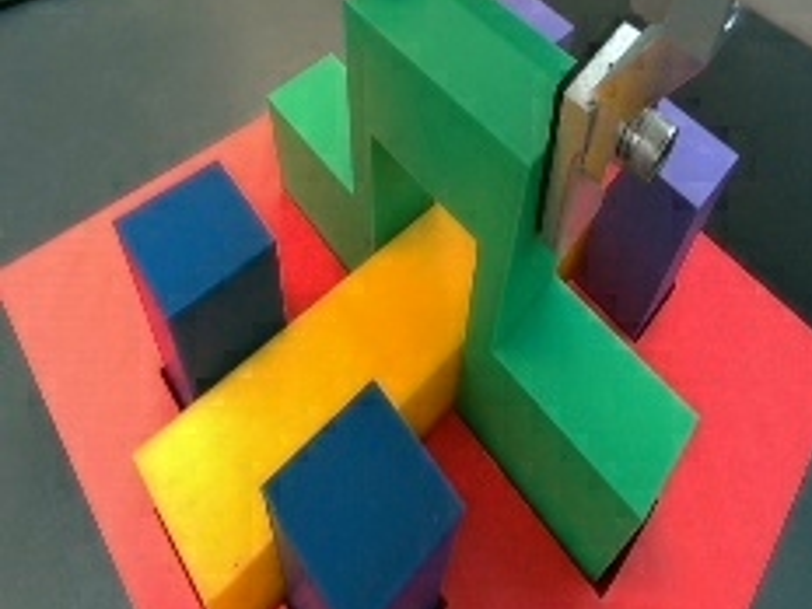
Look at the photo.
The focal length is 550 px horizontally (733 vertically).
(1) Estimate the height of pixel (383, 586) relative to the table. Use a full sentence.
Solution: Relative to the table, the height of pixel (383, 586) is 109 mm.
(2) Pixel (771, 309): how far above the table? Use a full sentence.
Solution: Measured up from the table, pixel (771, 309) is at 54 mm.
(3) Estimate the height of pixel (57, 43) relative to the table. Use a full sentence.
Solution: Relative to the table, the height of pixel (57, 43) is 0 mm.
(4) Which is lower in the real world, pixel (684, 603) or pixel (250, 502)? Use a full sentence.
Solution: Of pixel (684, 603) and pixel (250, 502), pixel (684, 603) is lower.
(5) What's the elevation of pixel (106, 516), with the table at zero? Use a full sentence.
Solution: Pixel (106, 516) is 54 mm above the table.
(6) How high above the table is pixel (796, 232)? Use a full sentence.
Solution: Measured up from the table, pixel (796, 232) is at 33 mm.
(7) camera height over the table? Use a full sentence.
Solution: The camera is 220 mm above the table.
